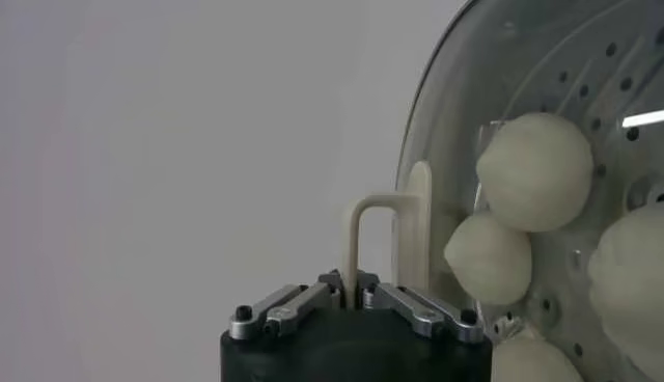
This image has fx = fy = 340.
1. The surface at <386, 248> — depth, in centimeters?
I'd say 50.5 cm.
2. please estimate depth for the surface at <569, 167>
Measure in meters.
Looks like 0.224 m.
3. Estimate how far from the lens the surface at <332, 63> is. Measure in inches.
Somewhere near 19.9 in.
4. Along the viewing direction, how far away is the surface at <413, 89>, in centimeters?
It's 51.3 cm away.
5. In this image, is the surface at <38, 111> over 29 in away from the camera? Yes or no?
no
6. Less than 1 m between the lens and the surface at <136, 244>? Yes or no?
yes
